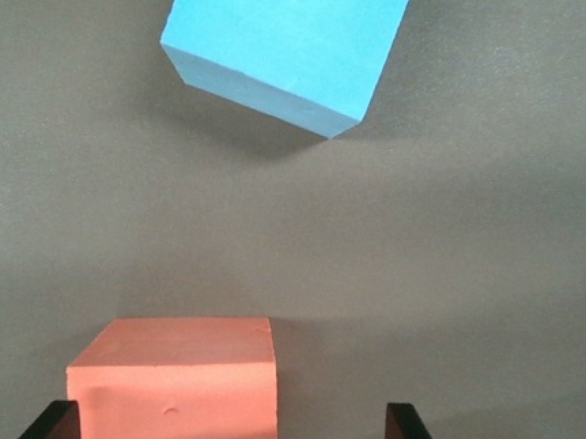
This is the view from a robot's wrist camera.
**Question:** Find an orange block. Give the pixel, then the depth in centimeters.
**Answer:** (178,438), 15.3 centimeters

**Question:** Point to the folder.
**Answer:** no folder visible

